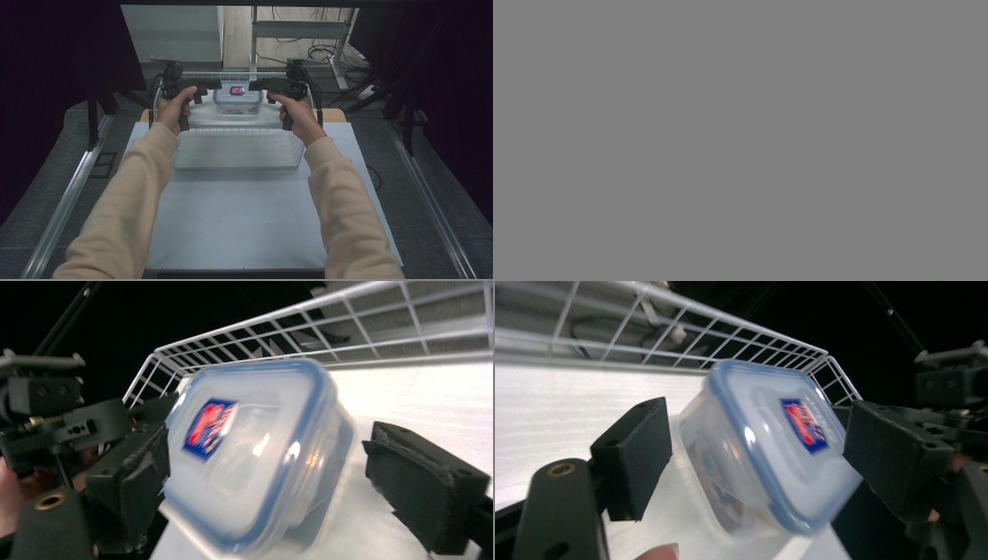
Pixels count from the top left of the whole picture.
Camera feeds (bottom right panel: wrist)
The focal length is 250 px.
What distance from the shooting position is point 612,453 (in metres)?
0.072

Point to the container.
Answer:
(768, 450)

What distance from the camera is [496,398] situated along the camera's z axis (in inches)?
9.67
